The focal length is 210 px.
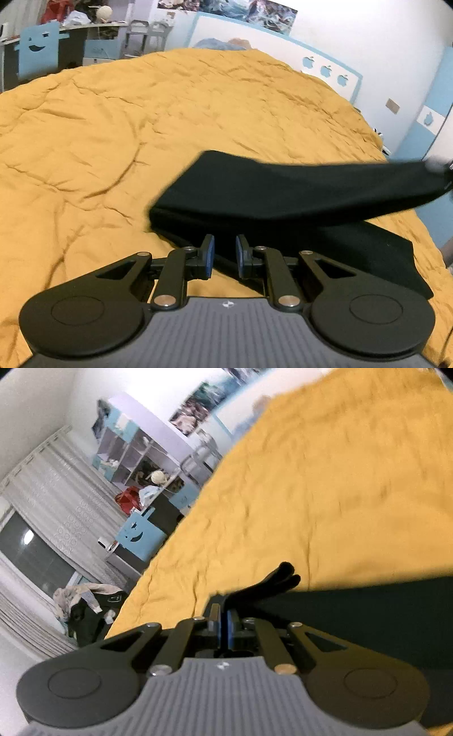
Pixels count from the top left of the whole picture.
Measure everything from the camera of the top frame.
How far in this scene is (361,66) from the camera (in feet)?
4.349

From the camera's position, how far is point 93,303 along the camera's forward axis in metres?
0.051

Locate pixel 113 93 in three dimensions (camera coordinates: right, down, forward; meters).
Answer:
(-0.307, -0.263, 0.477)

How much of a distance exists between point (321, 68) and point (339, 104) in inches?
21.02

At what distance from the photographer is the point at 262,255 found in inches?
4.02

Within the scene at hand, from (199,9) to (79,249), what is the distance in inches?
77.62

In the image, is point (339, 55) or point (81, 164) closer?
point (81, 164)

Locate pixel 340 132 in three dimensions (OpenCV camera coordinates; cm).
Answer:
(56.3, -27.4, 90.3)

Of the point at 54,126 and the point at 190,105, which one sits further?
the point at 190,105

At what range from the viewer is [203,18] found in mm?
1349

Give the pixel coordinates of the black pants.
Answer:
(283, 195)

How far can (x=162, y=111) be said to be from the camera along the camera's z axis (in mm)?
495

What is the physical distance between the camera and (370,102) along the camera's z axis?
1.482 meters

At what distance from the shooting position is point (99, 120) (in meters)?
0.380

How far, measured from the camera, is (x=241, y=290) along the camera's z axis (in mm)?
211

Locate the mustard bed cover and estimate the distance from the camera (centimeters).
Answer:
[113, 127], 37.9 centimeters

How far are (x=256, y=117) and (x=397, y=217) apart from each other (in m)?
0.567

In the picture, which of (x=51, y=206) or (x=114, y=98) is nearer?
(x=51, y=206)

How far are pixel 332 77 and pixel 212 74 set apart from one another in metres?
1.151
